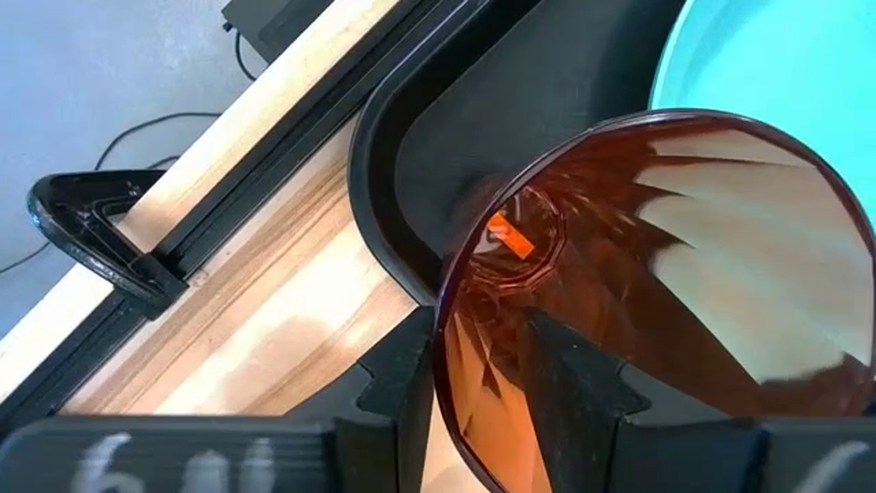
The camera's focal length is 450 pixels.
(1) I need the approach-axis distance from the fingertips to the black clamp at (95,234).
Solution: 9.5 cm.
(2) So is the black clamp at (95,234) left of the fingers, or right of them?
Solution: Left.
